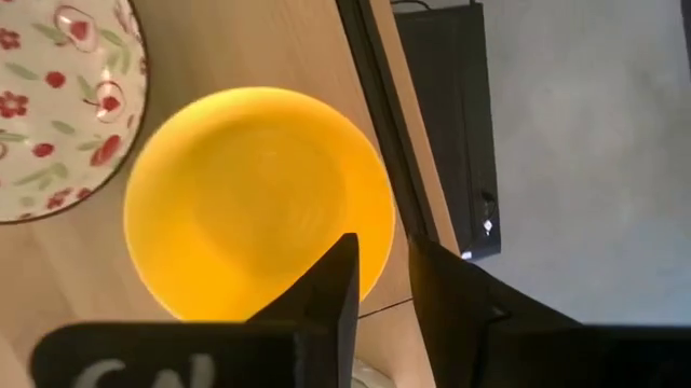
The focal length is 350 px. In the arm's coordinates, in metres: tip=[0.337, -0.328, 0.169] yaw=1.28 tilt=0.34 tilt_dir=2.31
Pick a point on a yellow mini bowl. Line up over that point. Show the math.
Yellow mini bowl: at (257, 179)
Spot straight below the gripper: (330, 212)
Error right in the picture ≈ -0.043 m
Error up in the picture ≈ 0.021 m
Picture right, in the arm's axes = (cos(yaw), sin(yaw)) = (cos(1.28), sin(1.28)) = (0.287, 0.958)
Picture up, in the arm's axes = (-sin(yaw), cos(yaw)) = (-0.958, 0.287)
Move = error right × picture right + error up × picture up = -0.043 × (0.287, 0.958) + 0.021 × (-0.958, 0.287) = (-0.032, -0.035) m
Target = tip + move = (0.337, -0.328) + (-0.032, -0.035) = (0.305, -0.363) m
Length of the move = √((-0.032)² + (-0.035)²) = 0.047 m
Lined up to begin with (within 0.02 m)? 0.047 ≥ 0.02, so no
